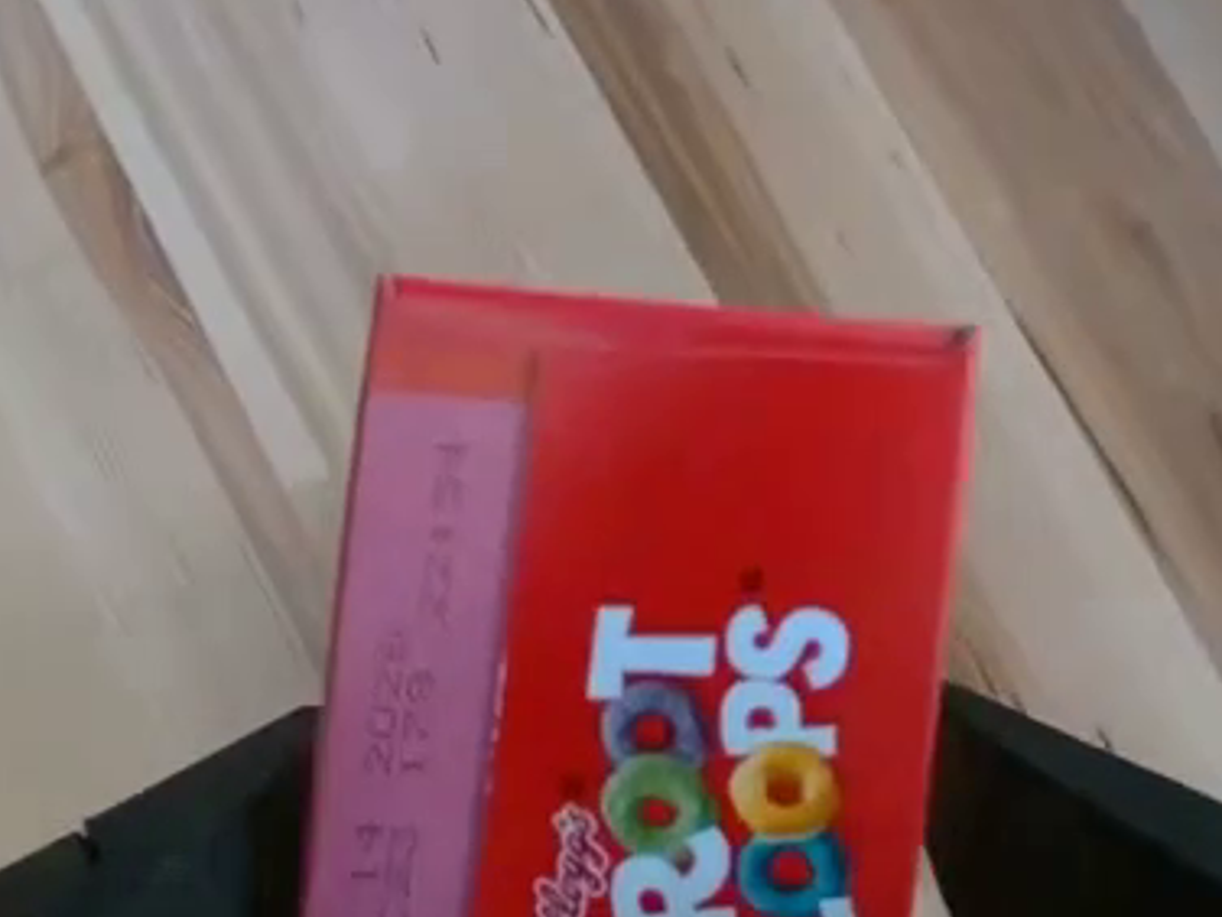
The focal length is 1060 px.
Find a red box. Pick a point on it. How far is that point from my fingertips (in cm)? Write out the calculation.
Where the fingertips would meet: pixel (631, 731), depth ≈ 10.9 cm
Red box: pixel (632, 687), depth ≈ 7.3 cm
Forward = object depth - fingertip depth = 7.3 - 10.9 = -3.6 cm
Right of the fingertips ≈ -0.3 cm
Down from the fingertips ≈ -0.9 cm
Total distance = √(forward² + right² + down²) = √((-3.6)² + (-0.3)² + (-0.9)²) = 3.7 cm
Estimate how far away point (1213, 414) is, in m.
0.183
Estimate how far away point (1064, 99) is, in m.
0.188
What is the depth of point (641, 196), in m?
0.196
